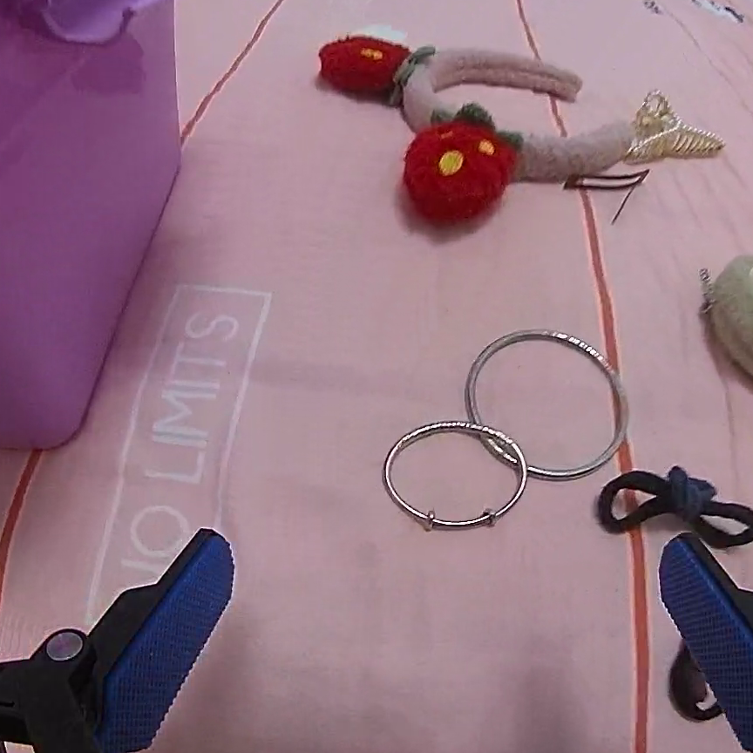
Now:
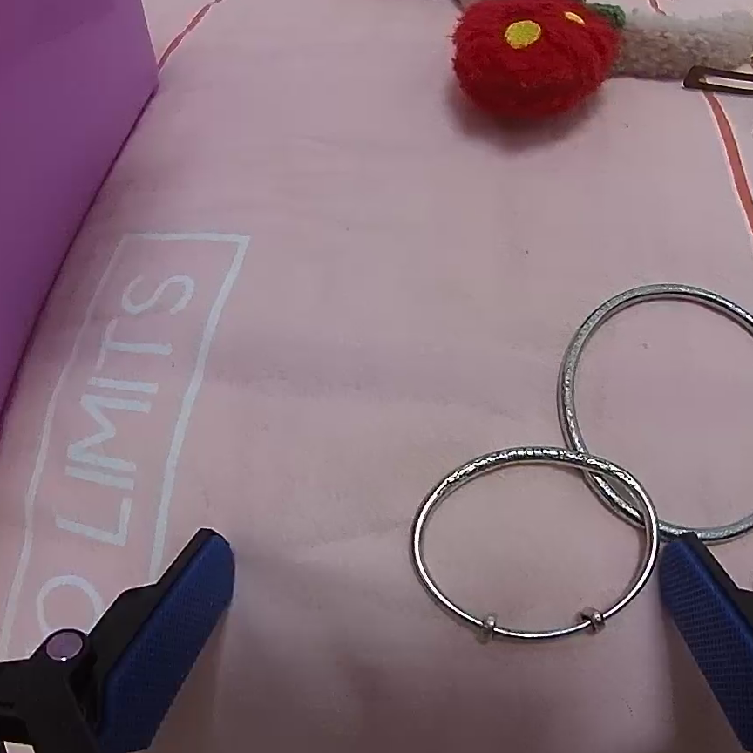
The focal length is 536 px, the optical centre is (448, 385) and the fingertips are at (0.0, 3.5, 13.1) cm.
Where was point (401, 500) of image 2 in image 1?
[375, 451]
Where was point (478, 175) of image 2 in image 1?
[418, 258]
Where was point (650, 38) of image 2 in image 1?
[541, 155]
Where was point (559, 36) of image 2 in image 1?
[475, 165]
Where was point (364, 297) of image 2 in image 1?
[349, 335]
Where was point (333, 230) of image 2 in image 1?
[327, 292]
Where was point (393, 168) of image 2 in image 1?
[363, 252]
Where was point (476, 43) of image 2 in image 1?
[420, 169]
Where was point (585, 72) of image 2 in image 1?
[490, 189]
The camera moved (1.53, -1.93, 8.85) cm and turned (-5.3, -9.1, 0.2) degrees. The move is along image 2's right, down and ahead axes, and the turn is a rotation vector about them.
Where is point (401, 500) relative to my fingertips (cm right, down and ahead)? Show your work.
Same point in image 1: (375, 451)
Lens distortion: small
Without the rotation = (375, 451) rotated by (5.3, 9.1, -0.2) degrees = (461, 401)
Parallax in y = 401 - 500 = -99 px
Pixels from centre = 401 - 385 = 16 px
Depth = (focal length × move down - pixels from centre × move ahead) / parallax = (536 × (-1.93) - 16 × 8.85) / (-99) = (-1034.48 - 141.6) / (-99) = -1176.08 / (-99) = 11.9 cm
Right of the camera = (x - centre x) × depth / focal length = (401 - 448) × 11.9 / 536 = -1.0 cm
Down from the camera = (y - centre y) × depth / focal length = (500 - 385) × 11.9 / 536 = 2.6 cm
From the fingertips = (right, down, depth) - fingertips = (-1.0, 2.6, 11.9) - (0.0, 3.5, 13.1) = (-1.0, -0.9, -1.2) cm
Between the fingers? maybe
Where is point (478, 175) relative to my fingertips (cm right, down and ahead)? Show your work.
Same point in image 1: (418, 258)
Lens distortion: too large to triangulate
Depth by eye ≈ 15.7 cm
Right of the camera ≈ 0.9 cm
Down from the camera ≈ -6.5 cm
From the fingertips = (right, down, depth) - fingertips = (0.9, -6.5, 15.7) - (0.0, 3.5, 13.1) = (0.9, -10.0, 2.6) cm
Between the fingers? no
